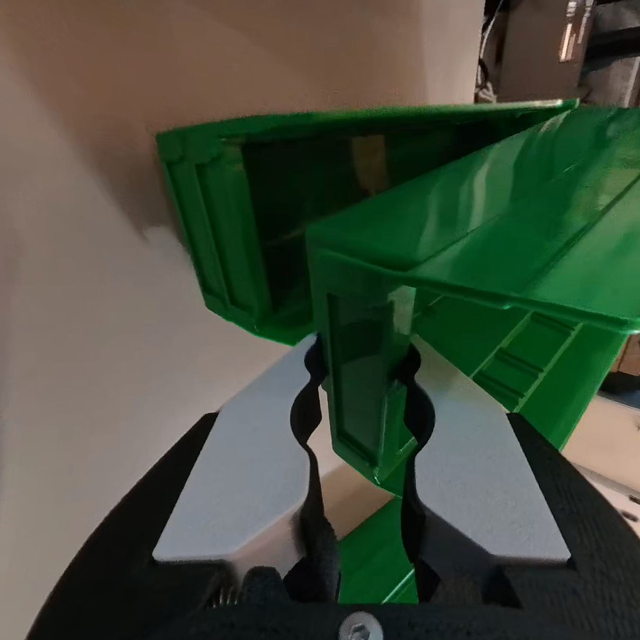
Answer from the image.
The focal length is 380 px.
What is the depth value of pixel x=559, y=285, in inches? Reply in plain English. In camera coordinates, pixel x=559, y=285 has a depth of 3.4 inches.
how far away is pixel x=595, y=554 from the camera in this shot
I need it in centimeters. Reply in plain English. From the lens, pixel x=595, y=554 is about 5.3 centimeters away.
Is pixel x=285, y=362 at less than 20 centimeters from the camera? yes
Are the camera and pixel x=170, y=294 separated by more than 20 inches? no
